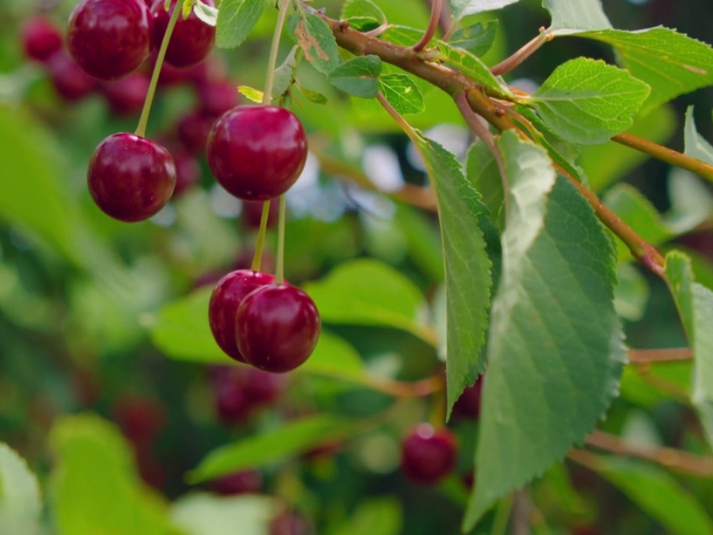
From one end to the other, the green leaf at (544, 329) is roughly 6 centimetres.
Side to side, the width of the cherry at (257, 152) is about 2 centimetres.
